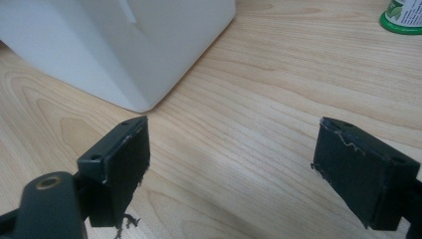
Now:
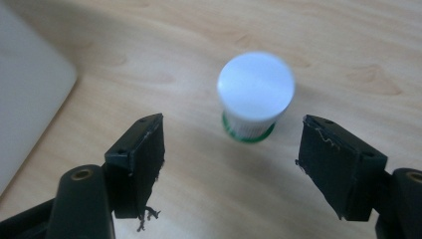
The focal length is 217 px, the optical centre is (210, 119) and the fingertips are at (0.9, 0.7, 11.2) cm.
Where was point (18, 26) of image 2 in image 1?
out of view
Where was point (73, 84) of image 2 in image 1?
[231, 19]
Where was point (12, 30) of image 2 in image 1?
out of view
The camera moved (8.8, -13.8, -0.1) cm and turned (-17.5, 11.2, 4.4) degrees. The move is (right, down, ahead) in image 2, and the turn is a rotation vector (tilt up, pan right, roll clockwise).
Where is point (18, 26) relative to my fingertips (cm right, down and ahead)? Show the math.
Match in image 1: out of view, so can't triangulate
Depth by eye ≈ 13.1 cm
Right of the camera = (x − centre x) × depth ÷ focal length = (18 − 210) × 13.1 ÷ 217 = -11.6 cm
Down from the camera = (y − centre y) × depth ÷ focal length = (26 − 119) × 13.1 ÷ 217 = -5.6 cm
From the fingertips = (right, down, depth) − fingertips = (-11.6, -5.6, 13.1) − (0.9, 0.7, 11.2) = (-12.5, -6.3, 1.9) cm
Would the fingertips close on that exact spot? no
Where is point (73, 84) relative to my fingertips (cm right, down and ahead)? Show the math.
Match in image 1: (231, 19)
Lens distortion: small
Without the rotation = (231, 19) rotated by (17.5, -11.2, -4.4) degrees = (176, -79)
Parallax in y = -79 − 84 = -163 px
Pixels from centre = -79 − 119 = -198 px
Depth = (focal length × move down − pixels from centre × move ahead) ÷ parallax = (217 × (-13.8) − (-198) × (-0.1)) ÷ (-163) = (-2994.6 − 19.8) ÷ (-163) = -3014.4 ÷ (-163) = 18.5 cm
Right of the camera = (x − centre x) × depth ÷ focal length = (73 − 210) × 18.5 ÷ 217 = -11.7 cm
Down from the camera = (y − centre y) × depth ÷ focal length = (84 − 119) × 18.5 ÷ 217 = -3.0 cm
From the fingertips = (right, down, depth) − fingertips = (-11.7, -3.0, 18.5) − (0.9, 0.7, 11.2) = (-12.6, -3.7, 7.3) cm
Would the fingertips close on that exact spot? no
